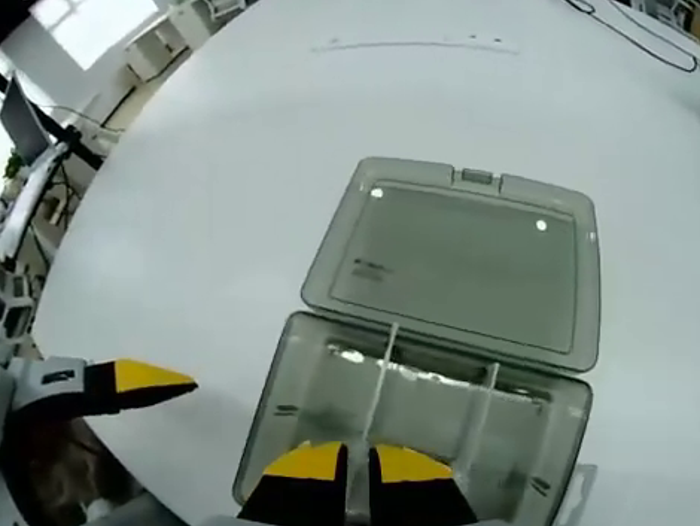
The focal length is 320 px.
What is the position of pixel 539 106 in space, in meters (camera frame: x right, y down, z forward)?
(0.180, -0.159, 0.239)

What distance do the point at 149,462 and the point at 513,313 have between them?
1.012 feet

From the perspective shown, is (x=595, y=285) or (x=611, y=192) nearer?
(x=595, y=285)

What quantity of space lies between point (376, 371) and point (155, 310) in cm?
22.0

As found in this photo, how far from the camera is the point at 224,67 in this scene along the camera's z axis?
18.81 inches

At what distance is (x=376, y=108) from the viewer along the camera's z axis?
28.8 cm

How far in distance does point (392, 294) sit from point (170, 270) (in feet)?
0.742

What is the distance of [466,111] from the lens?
0.840 ft

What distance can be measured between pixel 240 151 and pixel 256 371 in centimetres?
23.7

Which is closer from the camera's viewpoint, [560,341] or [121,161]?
[560,341]

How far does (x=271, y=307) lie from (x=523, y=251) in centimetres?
17.3

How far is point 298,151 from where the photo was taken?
0.288m

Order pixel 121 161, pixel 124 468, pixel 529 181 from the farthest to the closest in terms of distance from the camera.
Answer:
1. pixel 121 161
2. pixel 124 468
3. pixel 529 181

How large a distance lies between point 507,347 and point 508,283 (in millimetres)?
38

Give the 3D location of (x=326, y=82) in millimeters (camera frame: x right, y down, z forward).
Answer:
(-29, -219, 336)

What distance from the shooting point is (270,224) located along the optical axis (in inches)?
10.12

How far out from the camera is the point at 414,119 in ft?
0.872

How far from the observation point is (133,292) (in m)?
0.284

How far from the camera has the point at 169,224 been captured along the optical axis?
30.7cm

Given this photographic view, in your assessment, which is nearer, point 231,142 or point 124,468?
point 124,468

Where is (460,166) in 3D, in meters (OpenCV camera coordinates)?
(0.086, -0.078, 0.230)

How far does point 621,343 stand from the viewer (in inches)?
5.56

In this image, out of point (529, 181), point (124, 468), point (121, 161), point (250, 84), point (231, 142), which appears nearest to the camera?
point (529, 181)
